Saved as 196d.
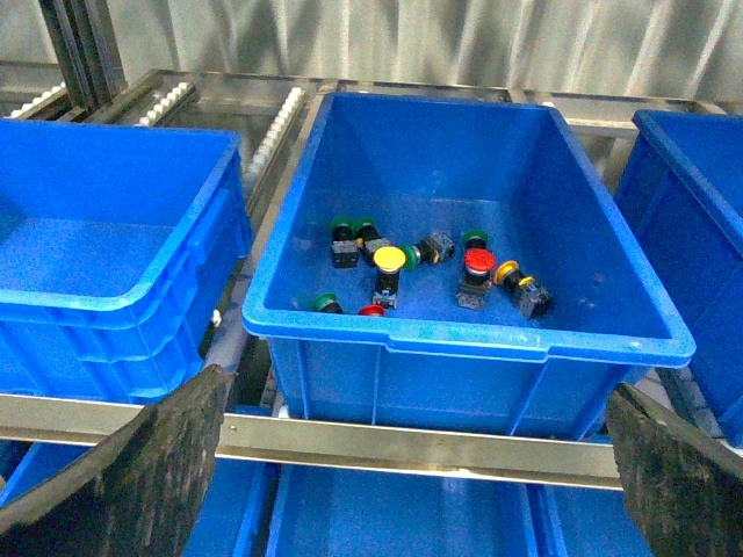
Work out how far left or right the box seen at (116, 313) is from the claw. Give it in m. Looks like 0.212 m to the left.
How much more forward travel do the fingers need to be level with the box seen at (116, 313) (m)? 0.229 m along the approach axis.
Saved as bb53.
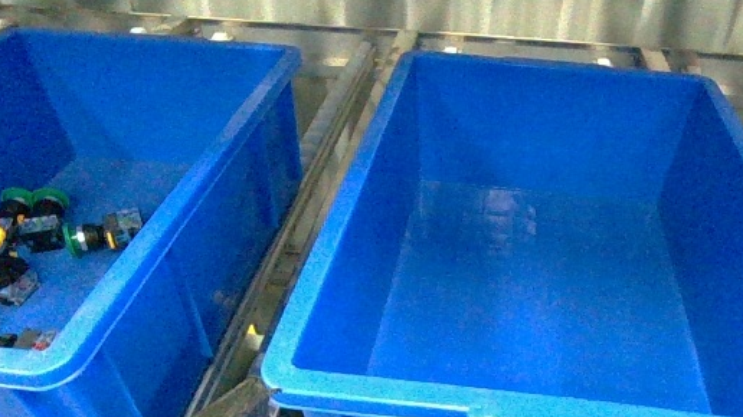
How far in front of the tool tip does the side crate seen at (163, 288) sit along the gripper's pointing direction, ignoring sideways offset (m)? Something like 0.284 m.
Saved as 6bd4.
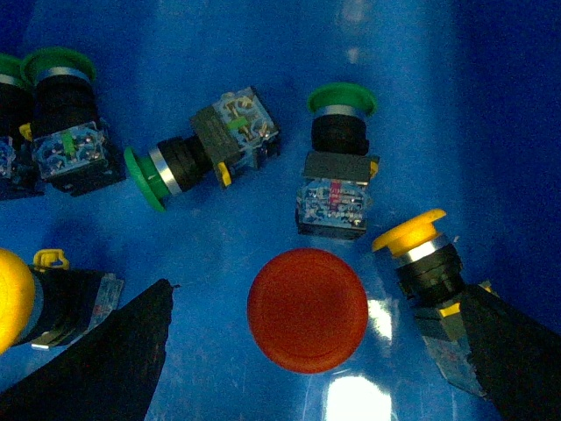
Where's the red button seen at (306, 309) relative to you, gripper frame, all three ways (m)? Roughly 0.001 m to the left, 0.012 m down and 0.003 m forward.
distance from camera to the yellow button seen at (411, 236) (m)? It's about 0.161 m away.
